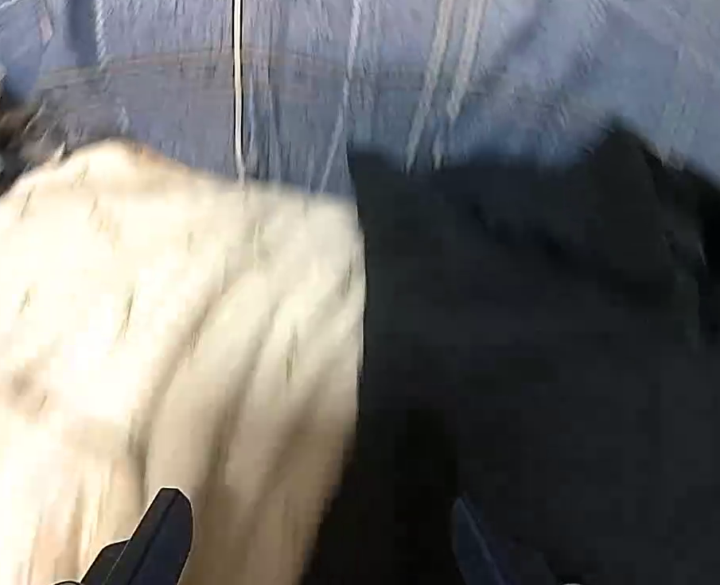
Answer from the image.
I want to know how far the spot at <579, 337> is from the camera. -> 21.5 cm
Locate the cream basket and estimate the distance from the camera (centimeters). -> Not in view
